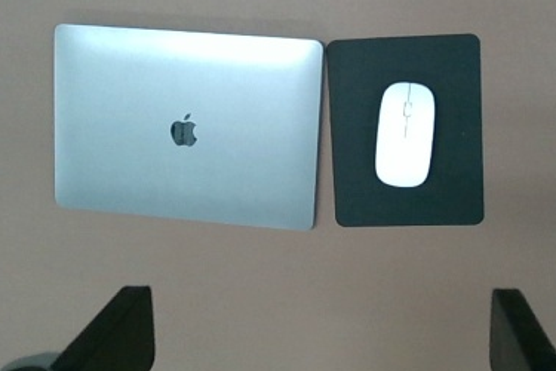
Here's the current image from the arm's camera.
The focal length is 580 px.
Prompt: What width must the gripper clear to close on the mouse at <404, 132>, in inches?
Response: 2.3 in.

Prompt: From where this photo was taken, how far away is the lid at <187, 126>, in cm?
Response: 64.2 cm.

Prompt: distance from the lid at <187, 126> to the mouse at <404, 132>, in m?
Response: 0.241 m.

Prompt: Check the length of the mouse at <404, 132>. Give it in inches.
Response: 4.5 in.

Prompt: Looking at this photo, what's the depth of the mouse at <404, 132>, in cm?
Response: 61.7 cm.

